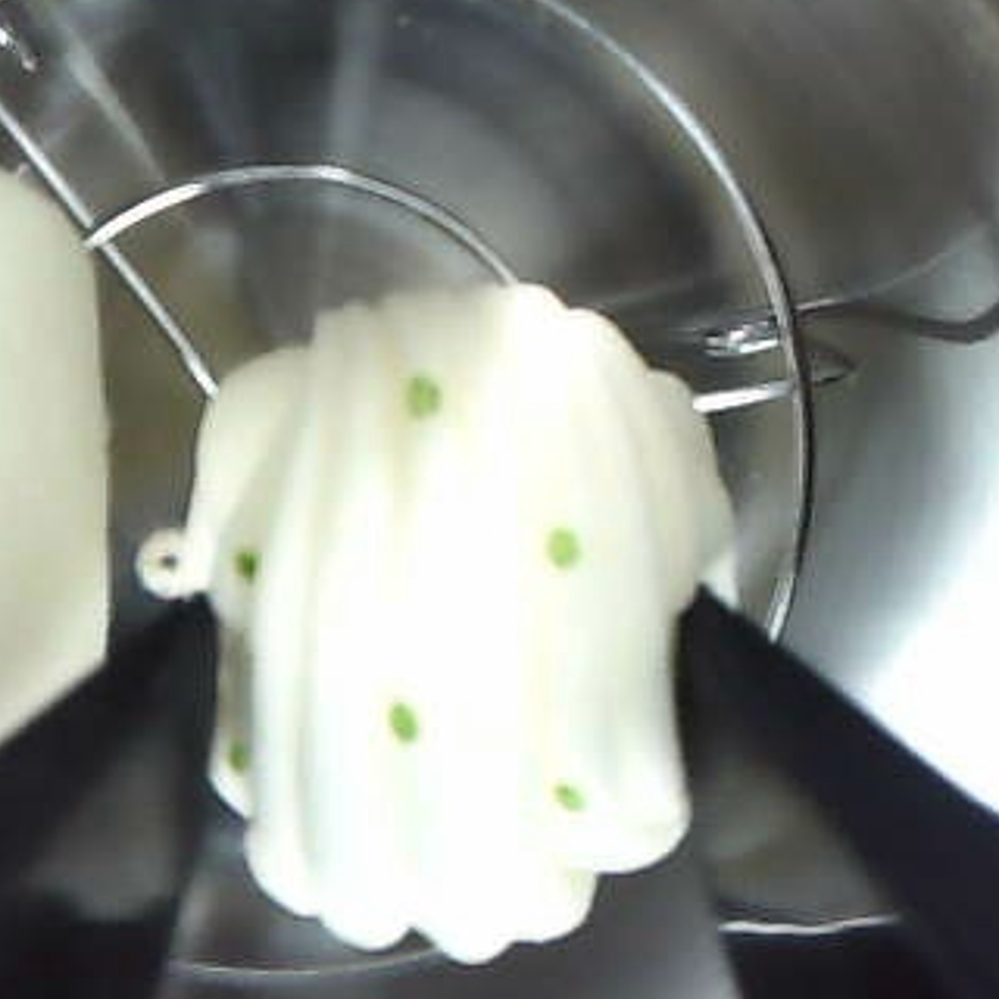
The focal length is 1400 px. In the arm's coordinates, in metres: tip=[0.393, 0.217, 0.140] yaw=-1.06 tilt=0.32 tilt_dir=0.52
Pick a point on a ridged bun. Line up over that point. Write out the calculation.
Ridged bun: at (469, 616)
Where the gripper would land: (454, 636)
Gap right in the image ≈ 0.001 m
Gap up in the image ≈ 0.005 m
Image right, in the arm's axes = (cos(yaw), sin(yaw)) = (cos(-1.06), sin(-1.06)) = (0.489, -0.872)
Image up, in the arm's axes = (-sin(yaw), cos(yaw)) = (0.872, 0.489)
Move = gap right · image right + gap up · image up = 0.001 · (0.489, -0.872) + 0.005 · (0.872, 0.489) = (0.005, 0.002) m
Target = tip + move = (0.393, 0.217) + (0.005, 0.002) = (0.398, 0.219) m
Length of the move = √(0.005² + 0.002²) = 0.005 m
Lined up already (within 0.02 m)? 0.005 < 0.02, so yes
